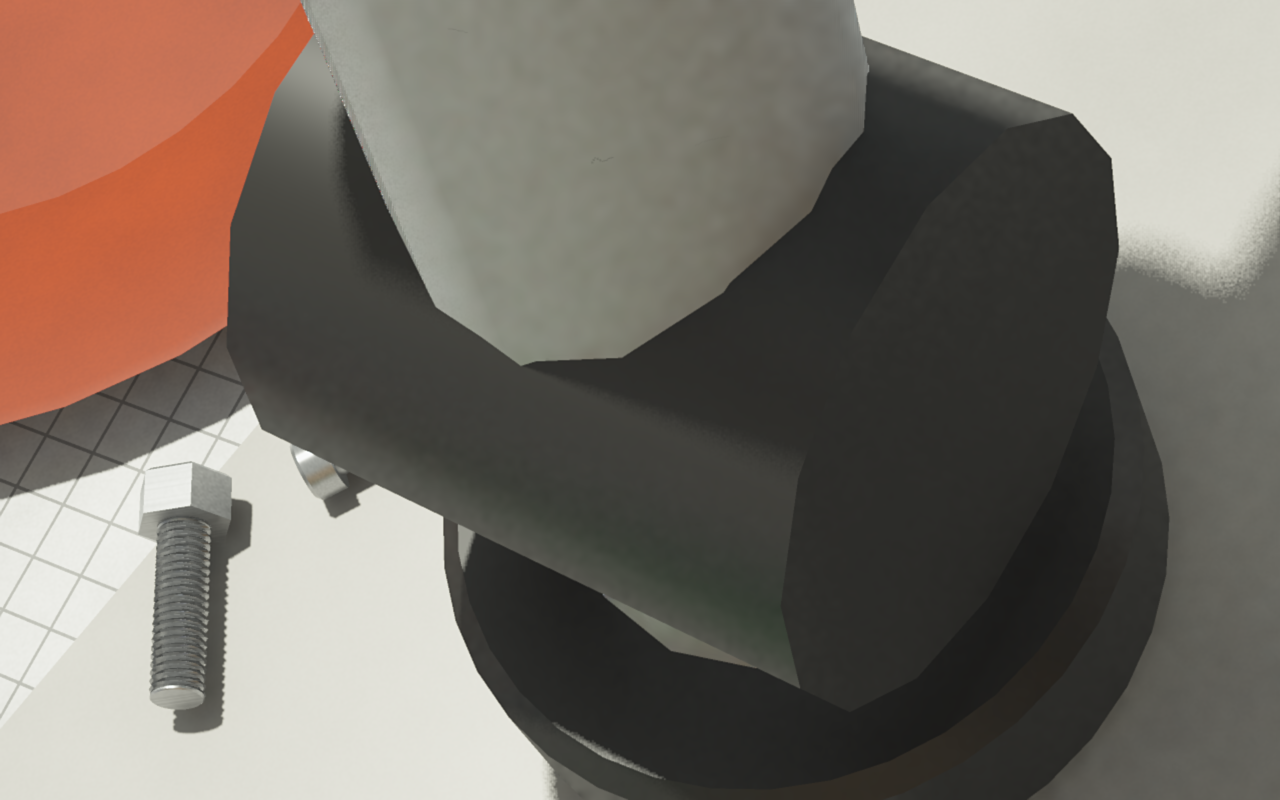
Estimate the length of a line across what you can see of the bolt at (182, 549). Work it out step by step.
Real size: about 4.4 cm
Opposite edges: (175, 709), (187, 462)
Apparent size = sqrt((187 - 175)^2 + (709 - 462)^2) = 247 px
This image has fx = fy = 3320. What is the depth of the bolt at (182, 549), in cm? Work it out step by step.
Distance = focal length * real size / apparent size = 3320 * 4.4 / 247 = 59.1 cm
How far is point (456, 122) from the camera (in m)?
0.406
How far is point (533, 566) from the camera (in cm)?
54.1
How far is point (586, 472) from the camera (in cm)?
44.9
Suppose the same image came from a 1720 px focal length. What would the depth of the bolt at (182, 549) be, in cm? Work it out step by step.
Distance = focal length * real size / apparent size = 1720 * 4.4 / 247 = 30.6 cm
